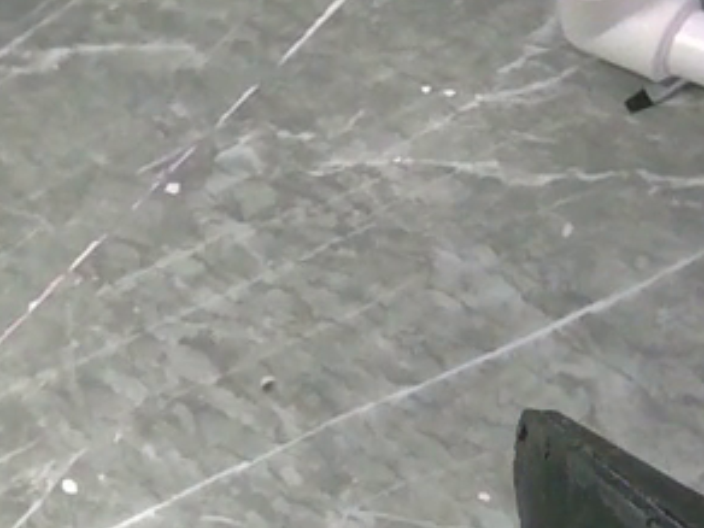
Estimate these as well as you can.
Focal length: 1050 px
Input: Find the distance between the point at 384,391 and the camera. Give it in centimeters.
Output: 40.5
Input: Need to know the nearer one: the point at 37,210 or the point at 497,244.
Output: point at 497,244
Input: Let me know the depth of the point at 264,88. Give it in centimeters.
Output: 48.9
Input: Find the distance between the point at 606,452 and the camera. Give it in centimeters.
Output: 12.3
